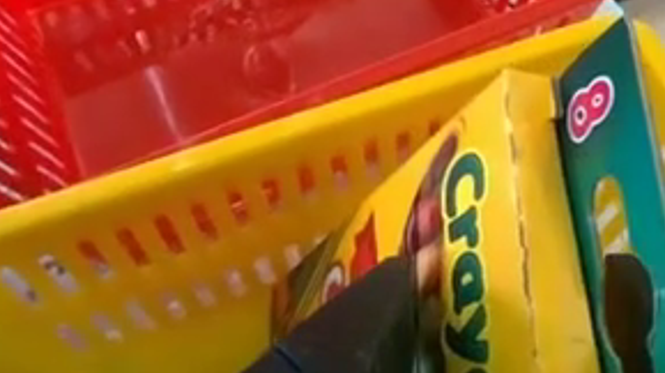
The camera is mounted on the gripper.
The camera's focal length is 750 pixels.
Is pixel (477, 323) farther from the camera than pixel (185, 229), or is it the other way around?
I think pixel (185, 229).
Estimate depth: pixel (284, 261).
Roughly 17.7 centimetres from the viewpoint.
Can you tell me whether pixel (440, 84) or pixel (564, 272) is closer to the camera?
Pixel (564, 272) is closer to the camera.
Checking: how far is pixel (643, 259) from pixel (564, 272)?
1.2 centimetres or so.
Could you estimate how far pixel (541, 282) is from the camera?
The camera is 8.1 centimetres from pixel (541, 282).
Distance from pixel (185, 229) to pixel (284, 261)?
Roughly 2.7 centimetres in a straight line.
